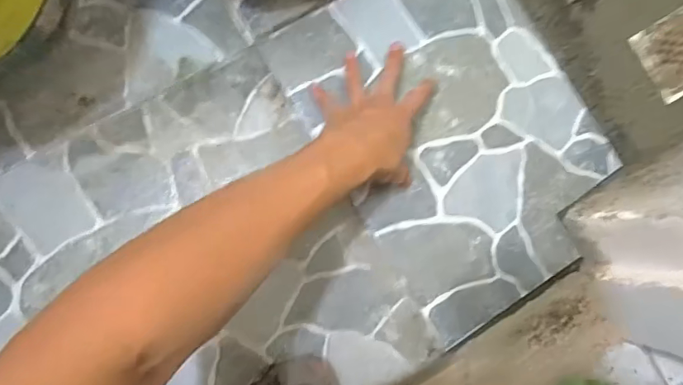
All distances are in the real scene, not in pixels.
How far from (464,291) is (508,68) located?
27.0 cm

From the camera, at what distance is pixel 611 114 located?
58.5 centimetres

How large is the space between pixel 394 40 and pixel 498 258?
28.0 cm

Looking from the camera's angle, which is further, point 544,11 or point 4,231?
point 544,11

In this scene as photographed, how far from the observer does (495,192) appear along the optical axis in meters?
0.55

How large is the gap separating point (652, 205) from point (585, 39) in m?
0.28

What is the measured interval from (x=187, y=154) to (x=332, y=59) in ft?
0.63

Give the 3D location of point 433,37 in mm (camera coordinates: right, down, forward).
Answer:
(112, -184, 565)

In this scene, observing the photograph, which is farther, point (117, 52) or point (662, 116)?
point (662, 116)

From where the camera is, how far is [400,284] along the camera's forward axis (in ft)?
1.74

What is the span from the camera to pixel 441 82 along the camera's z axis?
0.56m

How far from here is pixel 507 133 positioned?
1.825ft

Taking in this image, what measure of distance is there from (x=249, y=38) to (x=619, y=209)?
0.44m

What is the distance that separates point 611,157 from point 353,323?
1.201 ft

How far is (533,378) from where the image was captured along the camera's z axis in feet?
1.67

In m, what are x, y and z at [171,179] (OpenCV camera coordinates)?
(-0.178, -0.014, 0.533)

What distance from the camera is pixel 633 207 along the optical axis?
17.44 inches

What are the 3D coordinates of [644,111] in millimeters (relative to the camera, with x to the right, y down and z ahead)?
(392, -104, 589)

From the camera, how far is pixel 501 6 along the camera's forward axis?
1.881ft

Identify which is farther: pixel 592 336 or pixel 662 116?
pixel 662 116

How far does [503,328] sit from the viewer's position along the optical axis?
521 millimetres
